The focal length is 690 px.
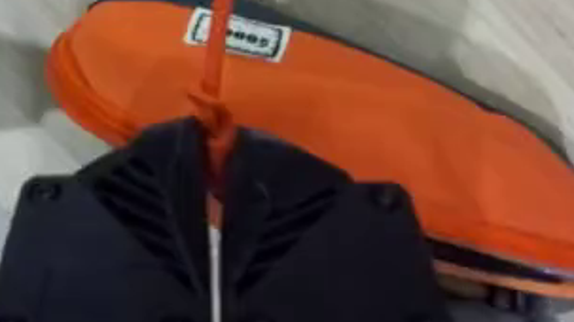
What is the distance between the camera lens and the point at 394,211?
0.163 m

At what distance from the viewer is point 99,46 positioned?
0.739 ft

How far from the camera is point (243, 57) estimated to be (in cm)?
22.5

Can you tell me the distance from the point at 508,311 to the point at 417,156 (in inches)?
3.93

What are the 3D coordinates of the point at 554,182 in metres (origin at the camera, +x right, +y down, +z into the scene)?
(0.083, 0.006, 0.231)

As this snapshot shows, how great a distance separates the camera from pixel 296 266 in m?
0.145

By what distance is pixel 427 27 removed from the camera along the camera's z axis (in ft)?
0.963

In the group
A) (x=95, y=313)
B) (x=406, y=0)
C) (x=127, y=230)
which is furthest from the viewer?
(x=406, y=0)

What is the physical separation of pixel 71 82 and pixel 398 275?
0.124 metres

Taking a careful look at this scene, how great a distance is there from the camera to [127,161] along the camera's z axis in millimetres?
171

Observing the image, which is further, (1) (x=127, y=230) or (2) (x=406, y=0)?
(2) (x=406, y=0)

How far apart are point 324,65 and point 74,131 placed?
0.143 m

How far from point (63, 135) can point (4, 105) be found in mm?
31

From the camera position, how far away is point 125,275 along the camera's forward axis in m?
0.139

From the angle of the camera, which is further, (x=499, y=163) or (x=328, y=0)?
(x=328, y=0)

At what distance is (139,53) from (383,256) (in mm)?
114

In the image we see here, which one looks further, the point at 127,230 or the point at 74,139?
the point at 74,139

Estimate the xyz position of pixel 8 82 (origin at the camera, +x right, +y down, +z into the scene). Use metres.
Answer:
(-0.129, -0.036, 0.308)

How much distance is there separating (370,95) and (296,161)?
5.8 cm

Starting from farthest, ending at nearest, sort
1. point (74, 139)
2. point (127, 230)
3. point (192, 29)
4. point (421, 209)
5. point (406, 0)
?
point (74, 139), point (406, 0), point (192, 29), point (421, 209), point (127, 230)

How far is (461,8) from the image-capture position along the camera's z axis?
290 mm

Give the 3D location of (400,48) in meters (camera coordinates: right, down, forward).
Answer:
(0.048, -0.048, 0.297)

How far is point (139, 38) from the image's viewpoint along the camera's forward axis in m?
0.234
